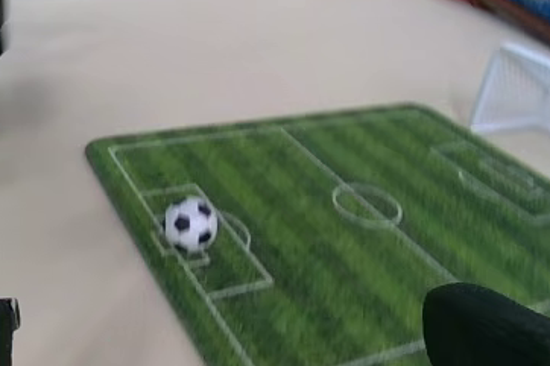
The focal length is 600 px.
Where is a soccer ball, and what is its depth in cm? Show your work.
Location: (189, 219)
Endpoints: (163, 225), (218, 225)
Span in the image = 218 - 163 = 55 px
Physical span ≈ 2.2 cm
Distance = focal length * physical span / span in the image = 600 * 2.2 / 55 = 24.0 cm
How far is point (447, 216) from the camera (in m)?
0.29
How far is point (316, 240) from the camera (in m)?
0.26
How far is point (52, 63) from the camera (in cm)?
41.0
